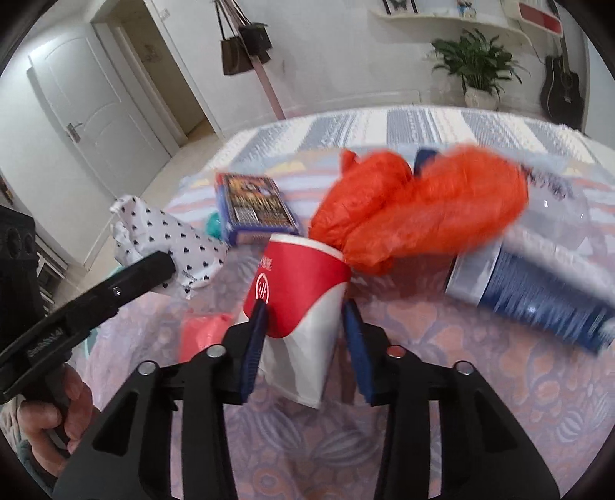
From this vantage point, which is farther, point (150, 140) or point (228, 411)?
point (150, 140)

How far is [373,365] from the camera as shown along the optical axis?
0.072m

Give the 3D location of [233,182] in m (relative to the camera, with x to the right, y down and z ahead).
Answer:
(-0.069, -0.064, 0.208)

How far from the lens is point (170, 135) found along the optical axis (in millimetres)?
2017

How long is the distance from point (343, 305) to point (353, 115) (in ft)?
1.092

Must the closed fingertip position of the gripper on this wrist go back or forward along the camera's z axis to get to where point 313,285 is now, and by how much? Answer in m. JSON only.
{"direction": "back", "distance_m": 0.022}

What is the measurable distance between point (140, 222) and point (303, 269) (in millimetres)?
102

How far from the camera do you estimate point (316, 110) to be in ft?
4.669

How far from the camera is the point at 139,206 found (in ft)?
0.386

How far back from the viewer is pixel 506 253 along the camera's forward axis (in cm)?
8.7

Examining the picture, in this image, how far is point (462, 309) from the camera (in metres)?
0.122

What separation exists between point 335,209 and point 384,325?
0.076 meters

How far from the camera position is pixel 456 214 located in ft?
0.281

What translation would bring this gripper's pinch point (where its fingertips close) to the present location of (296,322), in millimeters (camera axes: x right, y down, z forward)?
(-6, -4, -25)

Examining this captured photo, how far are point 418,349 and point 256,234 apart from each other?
136 mm

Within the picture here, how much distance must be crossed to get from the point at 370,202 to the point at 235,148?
36.3 centimetres

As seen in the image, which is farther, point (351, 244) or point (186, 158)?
point (186, 158)

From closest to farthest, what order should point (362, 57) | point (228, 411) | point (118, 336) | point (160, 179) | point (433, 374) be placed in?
point (433, 374)
point (228, 411)
point (118, 336)
point (362, 57)
point (160, 179)

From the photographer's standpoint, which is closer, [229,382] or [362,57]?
[229,382]

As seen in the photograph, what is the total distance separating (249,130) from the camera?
0.437 meters

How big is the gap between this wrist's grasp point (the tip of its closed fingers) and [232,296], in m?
0.083

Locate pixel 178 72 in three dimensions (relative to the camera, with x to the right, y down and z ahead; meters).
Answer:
(-1.712, -2.368, 2.119)

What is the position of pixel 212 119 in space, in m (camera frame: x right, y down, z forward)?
(-0.774, -1.072, 1.622)

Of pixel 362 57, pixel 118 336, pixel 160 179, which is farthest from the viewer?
pixel 160 179

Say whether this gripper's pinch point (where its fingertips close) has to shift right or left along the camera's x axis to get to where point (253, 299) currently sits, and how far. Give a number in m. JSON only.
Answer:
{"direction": "left", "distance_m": 0.030}

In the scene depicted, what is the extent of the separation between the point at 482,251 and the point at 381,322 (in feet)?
0.244

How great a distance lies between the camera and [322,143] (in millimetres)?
299
